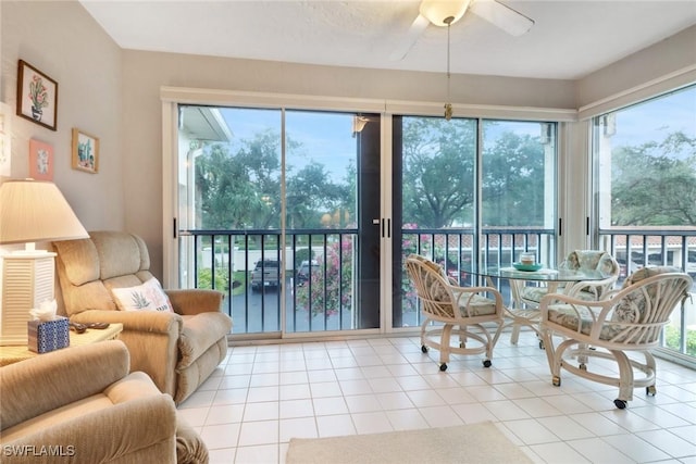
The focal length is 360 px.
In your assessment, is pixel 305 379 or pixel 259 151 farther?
pixel 259 151

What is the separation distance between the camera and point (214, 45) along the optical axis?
2947mm

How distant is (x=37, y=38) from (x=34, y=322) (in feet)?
5.16

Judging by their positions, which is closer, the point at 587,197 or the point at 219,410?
the point at 219,410

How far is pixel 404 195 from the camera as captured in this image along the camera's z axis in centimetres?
353

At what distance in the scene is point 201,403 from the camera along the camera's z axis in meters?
2.18

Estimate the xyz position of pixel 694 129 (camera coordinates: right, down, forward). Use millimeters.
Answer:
(2667, -787, 2752)

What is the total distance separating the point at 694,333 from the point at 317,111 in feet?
12.0

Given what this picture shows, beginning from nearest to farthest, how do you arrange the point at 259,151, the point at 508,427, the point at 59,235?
the point at 59,235
the point at 508,427
the point at 259,151

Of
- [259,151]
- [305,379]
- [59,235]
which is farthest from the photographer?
[259,151]

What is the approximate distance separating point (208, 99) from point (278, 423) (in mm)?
2573

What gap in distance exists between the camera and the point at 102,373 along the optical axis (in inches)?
55.1

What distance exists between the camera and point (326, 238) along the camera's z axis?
352cm

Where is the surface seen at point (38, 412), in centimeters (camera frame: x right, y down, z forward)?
(-108, 63, 125)

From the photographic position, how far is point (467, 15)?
248 centimetres

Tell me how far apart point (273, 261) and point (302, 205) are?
605 millimetres

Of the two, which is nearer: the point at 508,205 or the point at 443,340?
the point at 443,340

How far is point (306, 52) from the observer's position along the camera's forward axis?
10.1 ft

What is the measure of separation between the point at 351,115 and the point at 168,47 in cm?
166

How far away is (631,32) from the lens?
2764 millimetres

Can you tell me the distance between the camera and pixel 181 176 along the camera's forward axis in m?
3.20

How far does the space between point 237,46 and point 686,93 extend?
3609 millimetres

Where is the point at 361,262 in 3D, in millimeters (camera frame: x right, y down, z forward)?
(134, 300, 3525)
